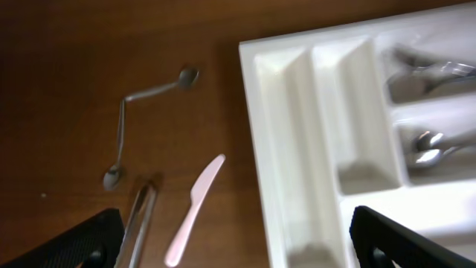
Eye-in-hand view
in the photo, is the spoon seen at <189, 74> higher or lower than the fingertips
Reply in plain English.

In the photo, the spoon seen at <189, 74> appears higher than the fingertips.

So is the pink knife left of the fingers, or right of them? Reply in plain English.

Relative to the end effector, the pink knife falls on the left.

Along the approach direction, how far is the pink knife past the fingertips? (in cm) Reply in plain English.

Depth-wise, along the approach, the pink knife lies in front of the fingers by 22.4cm.

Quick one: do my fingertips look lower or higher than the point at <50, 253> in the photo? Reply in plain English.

In the photo, the fingertips appear higher than the point at <50, 253>.

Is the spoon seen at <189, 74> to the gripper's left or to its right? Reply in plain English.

The side of the gripper that the spoon seen at <189, 74> is on is the left.

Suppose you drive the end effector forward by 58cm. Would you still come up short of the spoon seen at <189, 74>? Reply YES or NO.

NO

